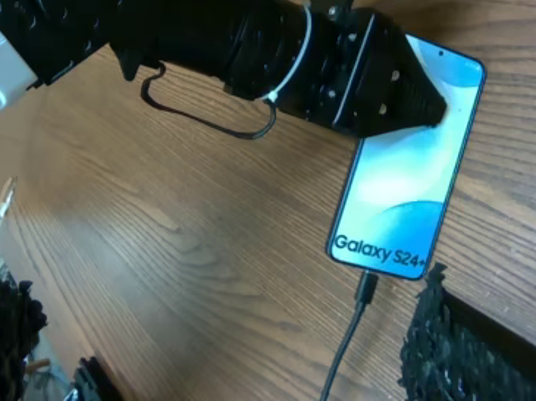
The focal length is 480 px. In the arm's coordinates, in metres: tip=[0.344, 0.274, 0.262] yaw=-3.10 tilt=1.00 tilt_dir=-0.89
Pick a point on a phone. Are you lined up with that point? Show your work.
Phone: pixel (407, 160)
Going straight down, the gripper lands at: (533, 296)
Error right in the image ≈ -0.055 m
Error up in the image ≈ 0.087 m
Image right, in the arm's axes = (cos(yaw), sin(yaw)) = (cos(-3.10), sin(-3.10)) = (-0.999, -0.042)
Image up, in the arm's axes = (-sin(yaw), cos(yaw)) = (0.042, -0.999)
Move = error right × image right + error up × image up = -0.055 × (-0.999, -0.042) + 0.087 × (0.042, -0.999) = (0.059, -0.085) m
New position = tip + move = (0.344, 0.274) + (0.059, -0.085) = (0.403, 0.189) m
Length of the move = √(0.059² + (-0.085)²) = 0.103 m
Lined up (within 0.02 m)? 0.103 ≥ 0.02, so no
